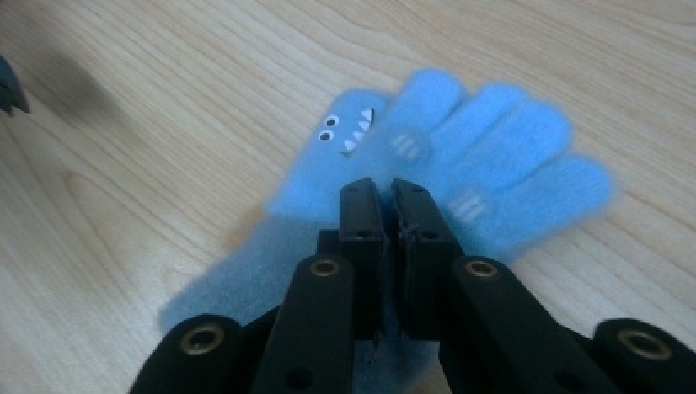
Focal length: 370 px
range the glove at pixel (460,162) to the counter at pixel (159,95) (inches): 4.9
range pixel (444,310) to pixel (337,123) (inches): 2.7
range pixel (627,58) to pixel (32,339) (inches): 9.7
range pixel (41,263) to pixel (42,137) (inches): 2.1
farther from lens, pixel (41,263) or the counter at pixel (159,95): counter at pixel (159,95)
the glove at pixel (460,162) camera range (inches): 4.2
pixel (32,339) depth from viewpoint (inches): 4.7
